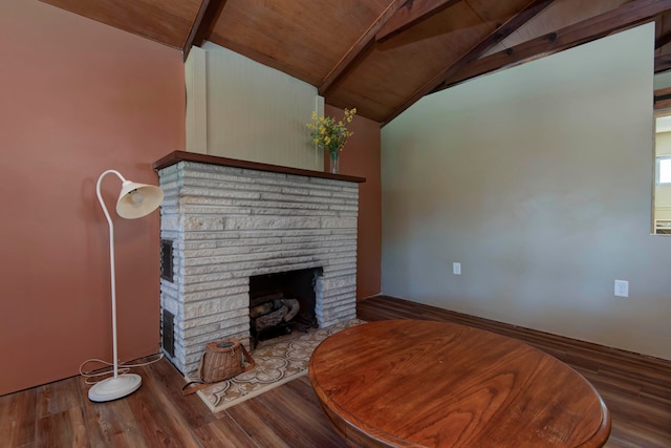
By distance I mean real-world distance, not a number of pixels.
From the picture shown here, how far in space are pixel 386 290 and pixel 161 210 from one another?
283 cm

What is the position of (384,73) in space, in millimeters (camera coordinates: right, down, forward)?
(519, -1598, 3203)

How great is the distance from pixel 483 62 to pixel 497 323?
266cm

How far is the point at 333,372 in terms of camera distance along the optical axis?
3.73 feet

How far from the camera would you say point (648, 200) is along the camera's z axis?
7.41 feet

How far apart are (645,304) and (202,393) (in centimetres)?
320

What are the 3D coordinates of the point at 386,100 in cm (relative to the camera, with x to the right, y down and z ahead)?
(61, -149, 361)

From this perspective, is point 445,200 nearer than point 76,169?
No

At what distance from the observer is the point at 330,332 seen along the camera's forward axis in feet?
8.88

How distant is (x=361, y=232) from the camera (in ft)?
12.5

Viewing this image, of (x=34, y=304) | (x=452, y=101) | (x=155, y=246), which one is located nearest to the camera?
(x=34, y=304)

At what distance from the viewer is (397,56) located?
9.83 ft

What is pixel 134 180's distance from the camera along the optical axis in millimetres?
2156

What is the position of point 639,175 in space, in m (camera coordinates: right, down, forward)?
(2.32, -0.37, 2.30)

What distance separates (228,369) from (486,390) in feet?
5.08

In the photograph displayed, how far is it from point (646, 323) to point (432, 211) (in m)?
1.96

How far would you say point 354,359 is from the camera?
125cm

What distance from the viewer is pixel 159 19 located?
2.07m

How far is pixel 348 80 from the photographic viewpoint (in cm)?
317

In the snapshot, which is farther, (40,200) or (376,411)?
(40,200)

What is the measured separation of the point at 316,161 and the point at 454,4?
1.76 metres

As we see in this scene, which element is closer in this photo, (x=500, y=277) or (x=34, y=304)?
(x=34, y=304)

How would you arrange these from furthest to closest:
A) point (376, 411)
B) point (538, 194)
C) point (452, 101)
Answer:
point (452, 101) > point (538, 194) > point (376, 411)
